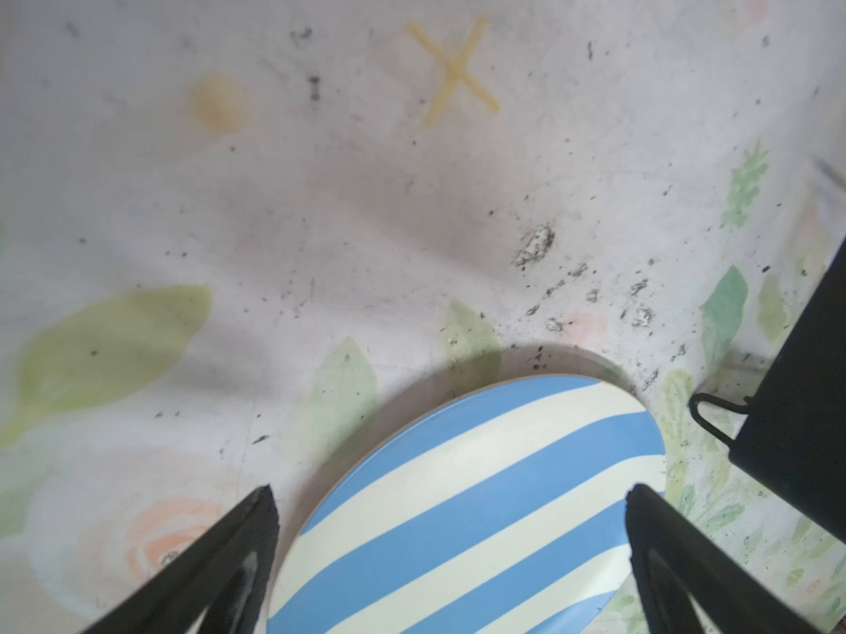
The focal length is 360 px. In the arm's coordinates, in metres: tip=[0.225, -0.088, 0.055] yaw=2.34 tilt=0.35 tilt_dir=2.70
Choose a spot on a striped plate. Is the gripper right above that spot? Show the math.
Striped plate: pixel (468, 533)
Spot straight below the gripper: (410, 404)
Offset right in the image ≈ 0.025 m
Offset up in the image ≈ -0.072 m
Image right, in the arm's axes = (cos(yaw), sin(yaw)) = (cos(2.34), sin(2.34)) = (-0.696, 0.718)
Image up, in the arm's axes = (-sin(yaw), cos(yaw)) = (-0.718, -0.696)
Move = offset right * image right + offset up * image up = 0.025 * (-0.696, 0.718) + (-0.072) * (-0.718, -0.696) = (0.034, 0.068) m
New position = tip + move = (0.225, -0.088) + (0.034, 0.068) = (0.259, -0.020) m
Length of the move = sqrt(0.034^2 + 0.068^2) = 0.076 m
Lined up (within 0.02 m)? 0.076 >= 0.02, so no
